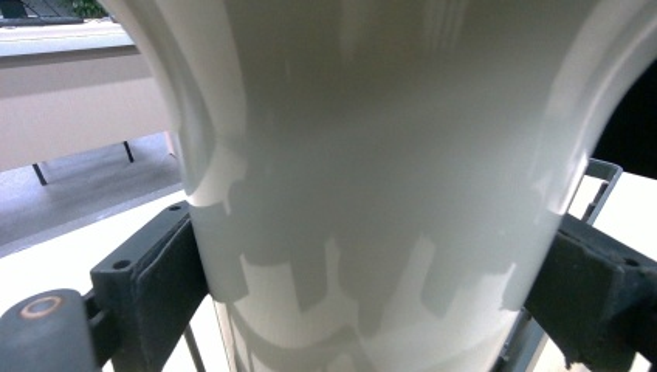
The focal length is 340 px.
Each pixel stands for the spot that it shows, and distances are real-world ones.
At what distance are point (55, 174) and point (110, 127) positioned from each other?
2.747ft

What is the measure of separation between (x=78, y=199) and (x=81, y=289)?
174.1 cm

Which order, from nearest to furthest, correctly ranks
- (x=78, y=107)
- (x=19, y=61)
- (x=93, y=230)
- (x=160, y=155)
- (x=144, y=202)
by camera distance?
(x=93, y=230) → (x=19, y=61) → (x=78, y=107) → (x=144, y=202) → (x=160, y=155)

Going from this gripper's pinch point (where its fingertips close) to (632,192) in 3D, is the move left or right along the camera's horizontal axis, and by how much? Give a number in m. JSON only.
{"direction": "right", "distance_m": 0.318}

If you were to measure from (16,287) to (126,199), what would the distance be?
158.9cm

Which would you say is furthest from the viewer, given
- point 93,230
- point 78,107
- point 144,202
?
point 144,202

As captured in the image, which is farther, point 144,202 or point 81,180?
point 81,180

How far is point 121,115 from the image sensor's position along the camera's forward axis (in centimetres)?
135.4

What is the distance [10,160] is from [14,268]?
126.0 cm

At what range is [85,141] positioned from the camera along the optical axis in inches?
51.55

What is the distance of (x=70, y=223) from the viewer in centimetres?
146.4

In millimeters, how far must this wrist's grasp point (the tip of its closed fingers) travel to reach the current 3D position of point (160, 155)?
2238

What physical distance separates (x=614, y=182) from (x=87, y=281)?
35.2cm

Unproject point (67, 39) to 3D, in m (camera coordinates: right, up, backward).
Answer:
(-0.885, 0.497, -1.129)

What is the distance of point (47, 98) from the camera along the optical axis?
1.173 metres

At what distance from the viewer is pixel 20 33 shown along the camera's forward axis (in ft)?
3.667

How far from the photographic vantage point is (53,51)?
1.132 meters

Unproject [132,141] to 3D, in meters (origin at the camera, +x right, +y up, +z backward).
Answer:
(-1.316, 0.299, -2.243)

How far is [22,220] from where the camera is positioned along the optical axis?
1485mm

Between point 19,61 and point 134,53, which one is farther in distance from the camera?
point 134,53

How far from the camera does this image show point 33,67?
3.662ft

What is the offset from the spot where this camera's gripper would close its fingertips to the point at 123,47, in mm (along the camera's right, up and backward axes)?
(-784, 532, -1144)

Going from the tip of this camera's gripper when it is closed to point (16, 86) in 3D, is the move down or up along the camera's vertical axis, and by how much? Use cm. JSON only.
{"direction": "up", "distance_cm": 34.0}

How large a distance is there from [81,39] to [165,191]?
0.772 meters

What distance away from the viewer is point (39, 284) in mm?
256

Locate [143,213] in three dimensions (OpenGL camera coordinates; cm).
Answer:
(-18.8, -2.7, -34.0)

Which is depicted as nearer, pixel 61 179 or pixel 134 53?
pixel 134 53
